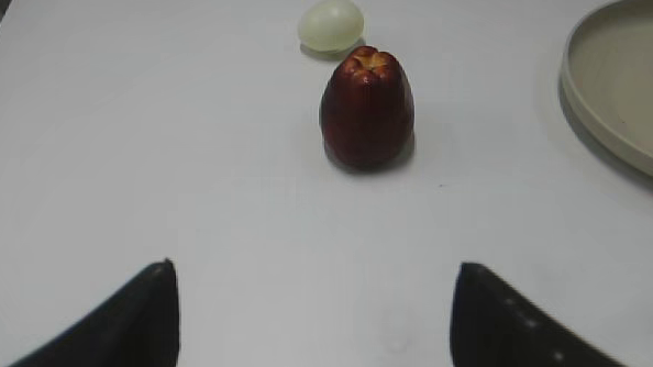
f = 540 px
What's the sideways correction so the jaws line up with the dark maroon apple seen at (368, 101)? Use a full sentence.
The lateral offset of the dark maroon apple seen at (368, 101) from the gripper fingertips is 41 millimeters to the right.
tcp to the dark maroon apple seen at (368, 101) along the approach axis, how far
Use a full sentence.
Depth-wise, along the approach, the dark maroon apple seen at (368, 101) lies in front of the fingers by 261 millimeters.
